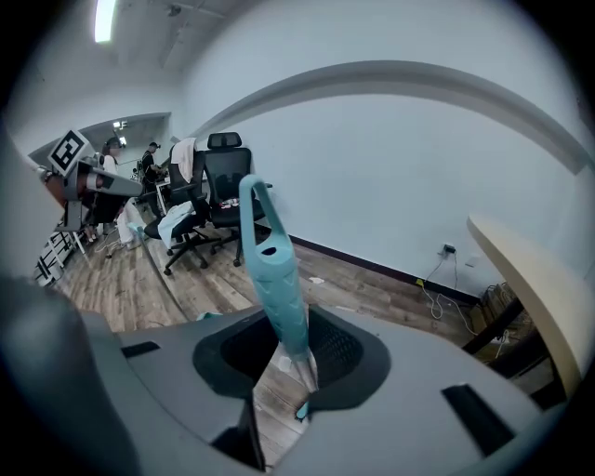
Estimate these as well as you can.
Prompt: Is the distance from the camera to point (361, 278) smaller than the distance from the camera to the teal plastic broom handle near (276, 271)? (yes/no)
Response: No.

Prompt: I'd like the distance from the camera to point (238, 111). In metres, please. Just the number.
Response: 1.216

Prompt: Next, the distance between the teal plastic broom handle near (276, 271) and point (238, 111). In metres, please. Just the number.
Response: 1.961

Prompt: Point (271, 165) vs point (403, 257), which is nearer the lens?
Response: point (403, 257)

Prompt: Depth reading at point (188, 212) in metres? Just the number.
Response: 1.025

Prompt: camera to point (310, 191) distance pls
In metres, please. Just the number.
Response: 1.179

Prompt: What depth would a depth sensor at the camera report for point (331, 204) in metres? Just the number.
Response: 1.122

